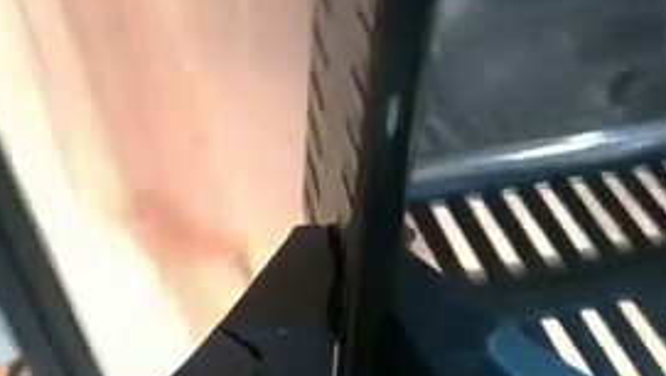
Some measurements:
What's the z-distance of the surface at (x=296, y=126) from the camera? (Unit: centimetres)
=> 18.3 centimetres
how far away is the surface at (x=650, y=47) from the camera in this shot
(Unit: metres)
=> 0.182 metres
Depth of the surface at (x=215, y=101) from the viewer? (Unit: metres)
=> 0.182 metres
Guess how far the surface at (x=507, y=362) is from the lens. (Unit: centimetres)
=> 7.1 centimetres
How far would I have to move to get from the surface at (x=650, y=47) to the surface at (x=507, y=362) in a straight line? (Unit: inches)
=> 5.2 inches
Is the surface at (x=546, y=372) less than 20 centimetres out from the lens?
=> Yep
